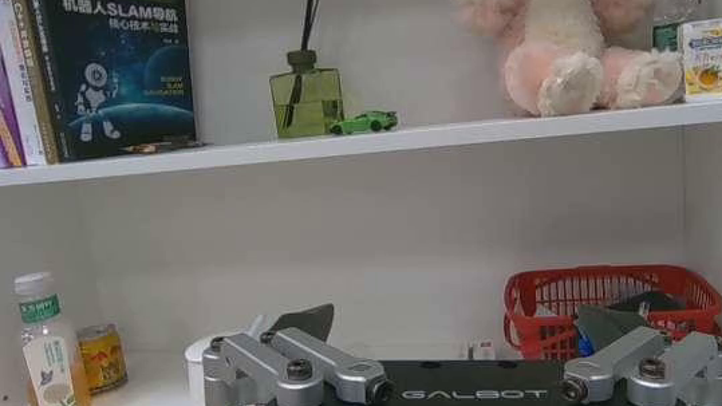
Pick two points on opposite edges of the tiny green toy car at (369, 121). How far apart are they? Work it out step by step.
True size ≈ 3.2 cm
Endpoints: (331, 126), (397, 119)
Apparent size = sqrt((397 - 331)^2 + (126 - 119)^2) = 66 px
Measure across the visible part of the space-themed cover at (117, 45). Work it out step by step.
True size ≈ 7.5 cm
Endpoints: (40, 54), (186, 38)
Apparent size = sqrt((186 - 40)^2 + (54 - 38)^2) = 147 px
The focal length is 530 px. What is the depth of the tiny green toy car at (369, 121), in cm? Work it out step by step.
Depth = focal length * true size / apparent size = 530 * 3.2 / 66 = 25.7 cm
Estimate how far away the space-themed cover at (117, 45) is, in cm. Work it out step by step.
Depth = focal length * true size / apparent size = 530 * 7.5 / 147 = 27.0 cm
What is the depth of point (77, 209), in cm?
34.5
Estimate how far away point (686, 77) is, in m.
0.207
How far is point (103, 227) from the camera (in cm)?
34.8
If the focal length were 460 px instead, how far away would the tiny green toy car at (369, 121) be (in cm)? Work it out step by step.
Depth = focal length * true size / apparent size = 460 * 3.2 / 66 = 22.3 cm
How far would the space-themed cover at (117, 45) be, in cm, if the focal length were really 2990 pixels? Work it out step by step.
Depth = focal length * true size / apparent size = 2990 * 7.5 / 147 = 152.6 cm
